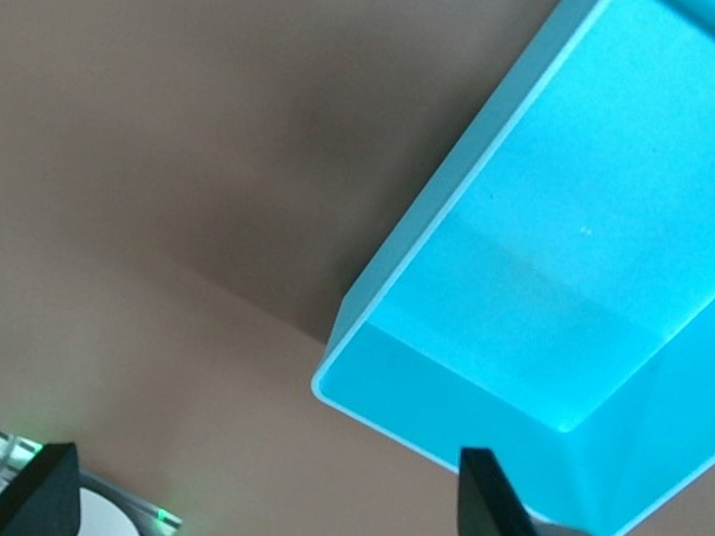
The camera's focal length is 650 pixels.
The Euclidean distance from the gripper fingertips to the blue box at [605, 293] is 38 centimetres.
